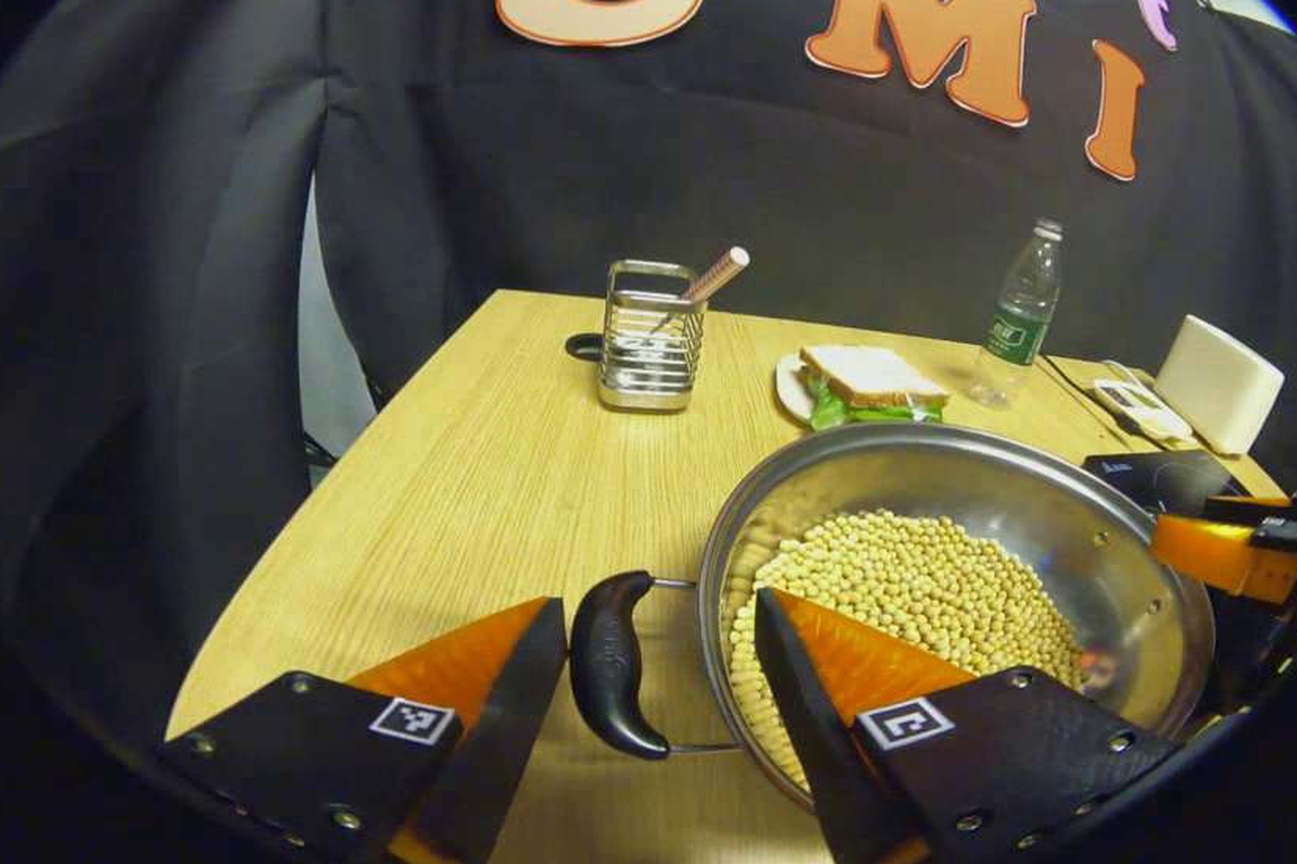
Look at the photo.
How wide does the hand have to open to take the metal utensil holder (meters)? -> 0.072 m
Say how far the metal utensil holder near (x=651, y=341) is from the sandwich near (x=868, y=388). Give it in meters. -> 0.171 m
